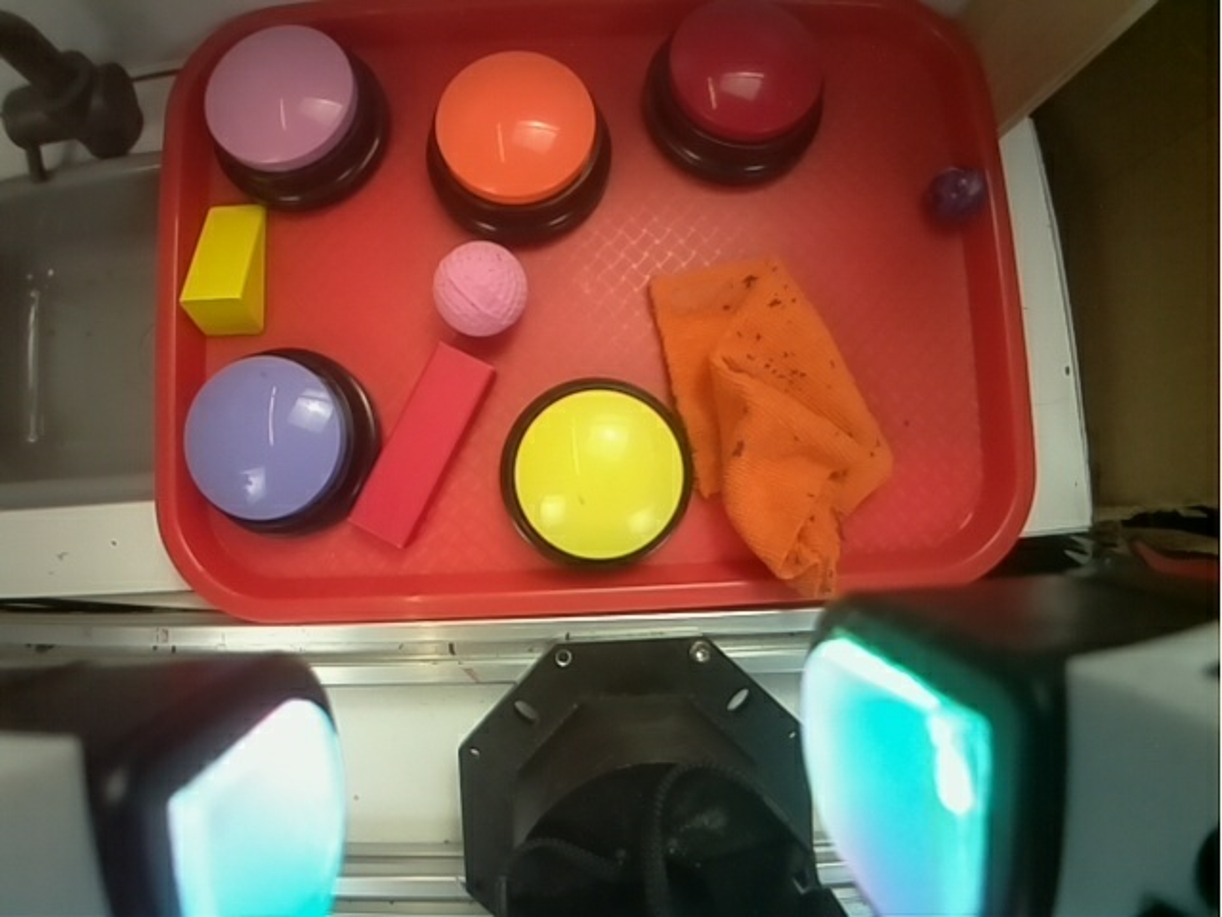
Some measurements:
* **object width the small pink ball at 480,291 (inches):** 1.5
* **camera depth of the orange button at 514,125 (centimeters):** 26.3
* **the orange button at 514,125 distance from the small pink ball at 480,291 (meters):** 0.074
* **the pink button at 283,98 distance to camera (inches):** 10.5
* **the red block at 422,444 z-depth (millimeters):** 276
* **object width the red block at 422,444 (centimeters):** 2.7
